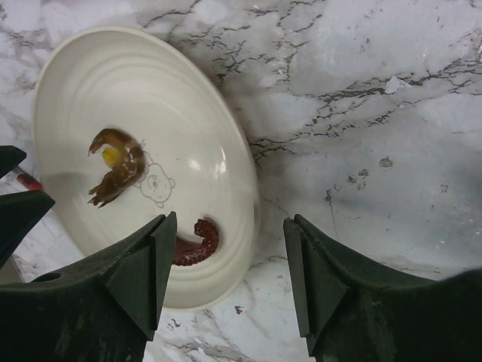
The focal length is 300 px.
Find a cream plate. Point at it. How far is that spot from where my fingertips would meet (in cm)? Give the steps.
Where the fingertips would meet: at (231, 222), depth ≈ 14.9 cm
Cream plate: at (111, 77), depth ≈ 20.4 cm
Ahead = object depth - fingertip depth = 20.4 - 14.9 = 5.5 cm
Right of the fingertips ≈ -8.6 cm
Down from the fingertips ≈ -9.3 cm
Total distance = sqrt(ahead^2 + right^2 + down^2) = sqrt(5.5^2 + (-8.6)^2 + (-9.3)^2) = 13.8 cm
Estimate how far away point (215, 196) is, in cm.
20.0
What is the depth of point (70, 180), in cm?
25.5
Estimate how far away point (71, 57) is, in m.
0.194
